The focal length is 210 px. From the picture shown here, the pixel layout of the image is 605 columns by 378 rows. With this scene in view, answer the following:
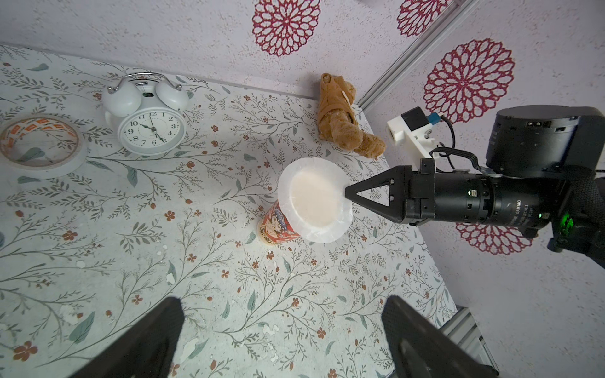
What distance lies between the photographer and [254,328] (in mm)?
354

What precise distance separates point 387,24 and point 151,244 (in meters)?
0.775

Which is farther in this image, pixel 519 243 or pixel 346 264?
pixel 519 243

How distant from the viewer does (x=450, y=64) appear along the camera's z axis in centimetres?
62.5

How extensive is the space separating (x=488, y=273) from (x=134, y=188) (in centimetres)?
88.3

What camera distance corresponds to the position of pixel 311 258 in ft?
1.490

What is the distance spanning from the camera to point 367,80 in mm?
782

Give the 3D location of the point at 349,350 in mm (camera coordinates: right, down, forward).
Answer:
(122, 299, 412)

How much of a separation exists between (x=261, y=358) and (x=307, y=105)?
23.58 inches

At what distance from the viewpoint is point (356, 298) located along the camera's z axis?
466mm

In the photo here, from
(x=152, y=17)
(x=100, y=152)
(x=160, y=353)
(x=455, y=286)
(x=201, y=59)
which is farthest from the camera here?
(x=455, y=286)

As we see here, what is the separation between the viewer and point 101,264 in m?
0.301

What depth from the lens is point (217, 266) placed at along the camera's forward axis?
367 mm

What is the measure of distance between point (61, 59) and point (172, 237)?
378mm

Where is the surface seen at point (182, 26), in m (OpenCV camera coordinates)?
(-0.225, -0.324, 0.455)

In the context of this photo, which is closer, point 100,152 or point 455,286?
point 100,152

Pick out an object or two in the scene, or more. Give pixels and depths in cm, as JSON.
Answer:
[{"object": "tape roll", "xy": [53, 168], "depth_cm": 30.1}]

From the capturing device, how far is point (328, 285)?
0.447 meters
